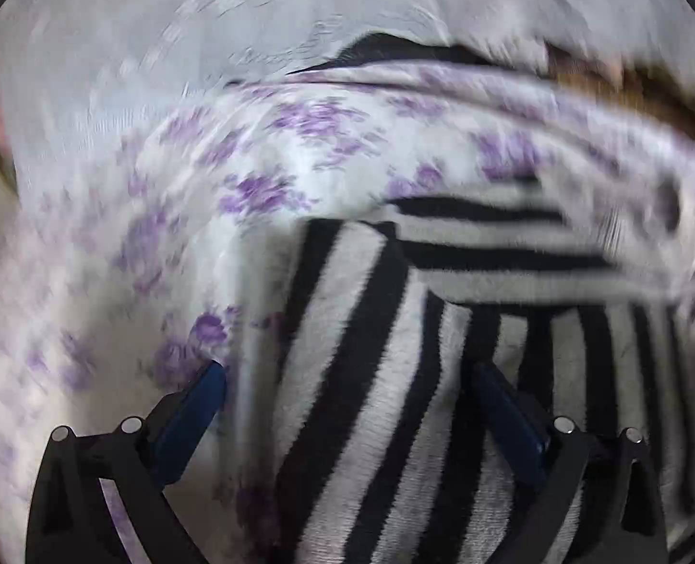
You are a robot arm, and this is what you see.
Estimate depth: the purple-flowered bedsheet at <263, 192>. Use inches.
6.5 in, roughly.
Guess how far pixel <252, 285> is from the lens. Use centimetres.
The camera is 12.7 cm from pixel <252, 285>.
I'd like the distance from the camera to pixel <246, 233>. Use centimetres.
About 14.6 cm from the camera.
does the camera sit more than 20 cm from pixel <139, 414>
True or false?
false
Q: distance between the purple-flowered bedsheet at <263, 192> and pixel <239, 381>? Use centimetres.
11.1 cm or so.
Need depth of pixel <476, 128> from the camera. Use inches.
Maybe 7.3 in.
